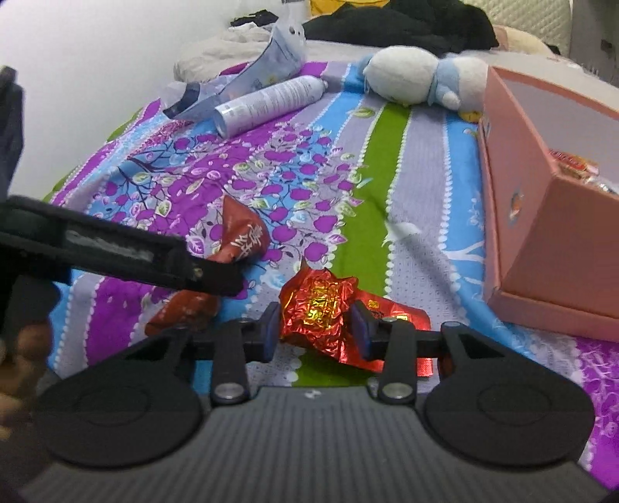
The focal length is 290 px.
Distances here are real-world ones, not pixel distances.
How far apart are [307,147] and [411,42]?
521mm

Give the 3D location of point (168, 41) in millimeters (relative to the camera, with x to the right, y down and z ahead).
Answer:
(-749, -1012, 1070)

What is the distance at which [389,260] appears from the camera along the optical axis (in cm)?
22.6

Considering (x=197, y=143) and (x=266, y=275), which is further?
(x=197, y=143)

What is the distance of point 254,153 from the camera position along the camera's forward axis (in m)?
0.361

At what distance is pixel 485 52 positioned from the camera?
63.5 cm

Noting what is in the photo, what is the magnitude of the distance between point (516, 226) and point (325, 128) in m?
0.323

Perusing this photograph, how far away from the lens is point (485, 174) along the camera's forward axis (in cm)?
26.3

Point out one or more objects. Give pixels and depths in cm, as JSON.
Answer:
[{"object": "red foil packet", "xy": [317, 306], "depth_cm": 14.0}]

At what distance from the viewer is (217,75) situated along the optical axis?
25.02 inches

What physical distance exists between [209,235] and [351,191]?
14.7 centimetres

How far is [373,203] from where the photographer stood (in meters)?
0.271

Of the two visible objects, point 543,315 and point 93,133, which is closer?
point 543,315

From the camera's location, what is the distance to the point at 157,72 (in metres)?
1.085

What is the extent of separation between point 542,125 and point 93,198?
631 millimetres

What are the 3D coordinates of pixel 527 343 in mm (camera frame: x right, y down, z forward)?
(148, 72, 150)

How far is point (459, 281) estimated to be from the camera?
183 mm

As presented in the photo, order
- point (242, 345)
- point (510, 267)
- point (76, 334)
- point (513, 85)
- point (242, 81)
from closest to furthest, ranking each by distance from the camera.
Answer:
point (242, 345) → point (510, 267) → point (76, 334) → point (513, 85) → point (242, 81)
